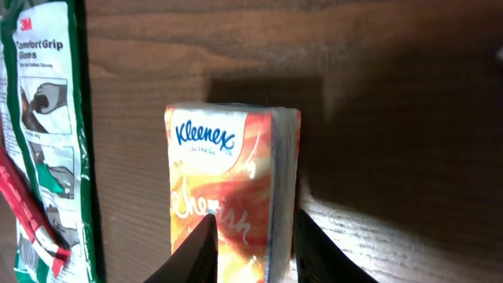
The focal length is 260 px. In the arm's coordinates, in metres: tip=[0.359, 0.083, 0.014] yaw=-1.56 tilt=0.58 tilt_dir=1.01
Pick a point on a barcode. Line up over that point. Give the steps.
Barcode: pixel (27, 251)
Going straight down, the gripper lands at: (248, 233)
Offset right in the picture ≈ -0.252 m
Offset up in the picture ≈ -0.090 m
Picture right, in the arm's axes = (cos(yaw), sin(yaw)) = (cos(-1.56), sin(-1.56)) = (0.011, -1.000)
Picture up, in the arm's axes = (-sin(yaw), cos(yaw)) = (1.000, 0.011)
Move = offset right × picture right + offset up × picture up = -0.252 × (0.011, -1.000) + (-0.090) × (1.000, 0.011) = (-0.093, 0.251) m
New position = tip + move = (0.359, 0.083) + (-0.093, 0.251) = (0.266, 0.334) m
Distance to move = √((-0.093)² + 0.251²) = 0.268 m
Lined up already (within 0.02 m)? 0.268 ≥ 0.02, so no
